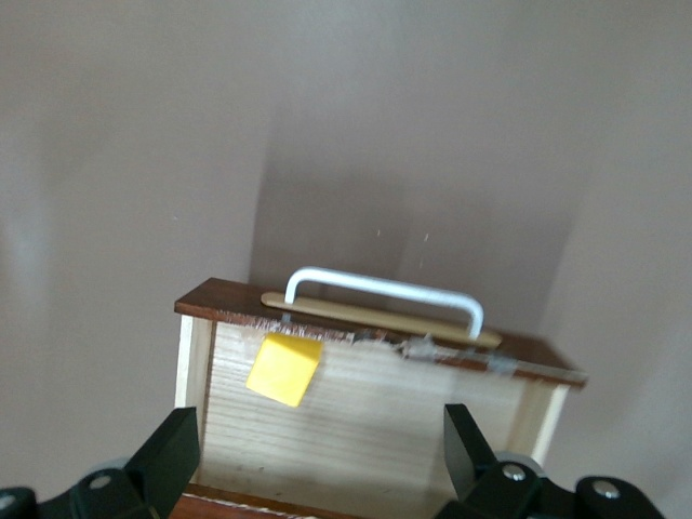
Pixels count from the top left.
the handle at pixel (384,291) forward separation from the fingertips along the gripper's pointing direction ... 19.3 cm
fingertips to the block at pixel (282,369) ... 19.5 cm
the handle at pixel (384,291) side relative to gripper (left/right) ... right
